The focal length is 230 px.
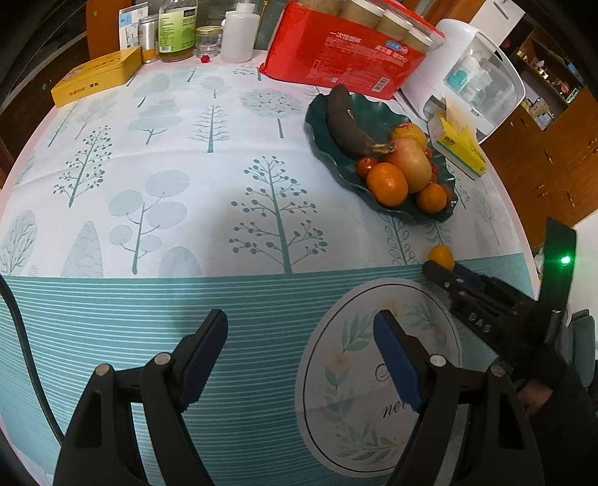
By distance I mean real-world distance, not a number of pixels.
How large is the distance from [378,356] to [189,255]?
0.593ft

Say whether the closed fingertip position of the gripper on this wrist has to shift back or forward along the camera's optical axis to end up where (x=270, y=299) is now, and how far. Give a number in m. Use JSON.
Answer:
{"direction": "forward", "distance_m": 0.044}

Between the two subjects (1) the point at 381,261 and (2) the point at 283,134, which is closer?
(1) the point at 381,261

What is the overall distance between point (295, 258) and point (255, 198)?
6.7 cm

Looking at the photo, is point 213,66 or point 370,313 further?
point 213,66

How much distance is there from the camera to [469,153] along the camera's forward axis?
327 millimetres

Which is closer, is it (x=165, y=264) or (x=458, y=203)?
(x=165, y=264)

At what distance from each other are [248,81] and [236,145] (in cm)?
17.0

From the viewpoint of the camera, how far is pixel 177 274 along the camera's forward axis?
16.1cm

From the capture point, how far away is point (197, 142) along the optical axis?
0.212 metres

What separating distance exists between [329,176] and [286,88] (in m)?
0.194

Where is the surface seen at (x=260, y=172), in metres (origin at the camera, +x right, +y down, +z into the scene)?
(-0.037, -0.080, 0.217)

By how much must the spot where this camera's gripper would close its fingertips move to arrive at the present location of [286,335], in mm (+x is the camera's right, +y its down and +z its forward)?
(-9, 28, 37)

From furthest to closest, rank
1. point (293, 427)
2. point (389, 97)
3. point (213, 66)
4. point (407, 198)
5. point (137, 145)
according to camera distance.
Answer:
point (389, 97) > point (213, 66) > point (407, 198) > point (137, 145) > point (293, 427)

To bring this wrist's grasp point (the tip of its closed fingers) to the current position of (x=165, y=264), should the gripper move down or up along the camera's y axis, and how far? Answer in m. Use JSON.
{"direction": "up", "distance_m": 0.026}

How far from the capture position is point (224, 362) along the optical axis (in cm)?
14.7

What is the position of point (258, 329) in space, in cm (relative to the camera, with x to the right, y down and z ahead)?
(-2.9, 5.7, 16.3)

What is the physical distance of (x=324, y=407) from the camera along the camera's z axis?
152mm

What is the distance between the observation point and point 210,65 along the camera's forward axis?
288 millimetres

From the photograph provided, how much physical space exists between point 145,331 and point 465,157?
0.553m

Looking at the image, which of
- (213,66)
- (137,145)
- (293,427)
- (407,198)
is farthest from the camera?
(213,66)

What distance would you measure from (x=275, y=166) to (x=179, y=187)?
0.322ft

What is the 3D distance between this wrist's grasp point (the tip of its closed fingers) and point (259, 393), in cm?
7.5

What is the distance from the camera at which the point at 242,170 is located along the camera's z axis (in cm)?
21.3

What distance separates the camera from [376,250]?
22.0cm

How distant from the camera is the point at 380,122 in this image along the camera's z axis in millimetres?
315

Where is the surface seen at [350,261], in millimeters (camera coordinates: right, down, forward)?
(48, 7, 207)
